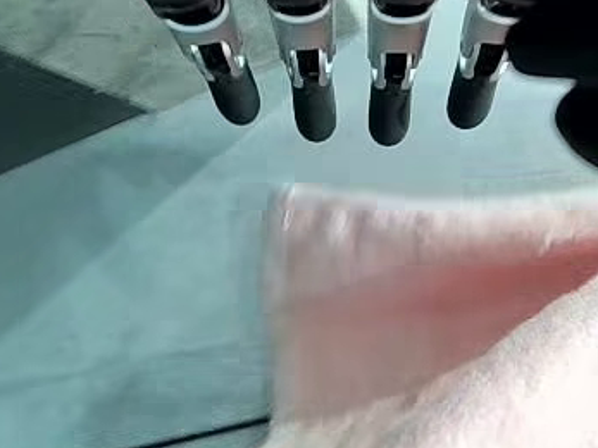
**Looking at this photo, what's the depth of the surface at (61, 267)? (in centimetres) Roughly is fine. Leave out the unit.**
42

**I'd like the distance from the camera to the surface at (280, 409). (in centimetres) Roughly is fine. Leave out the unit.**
35

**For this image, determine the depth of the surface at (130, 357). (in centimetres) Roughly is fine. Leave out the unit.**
40

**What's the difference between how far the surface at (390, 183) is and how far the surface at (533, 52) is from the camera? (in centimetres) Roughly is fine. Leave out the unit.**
27

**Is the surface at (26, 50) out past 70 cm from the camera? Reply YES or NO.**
NO

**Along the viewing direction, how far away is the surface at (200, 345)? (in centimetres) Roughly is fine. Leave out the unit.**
38

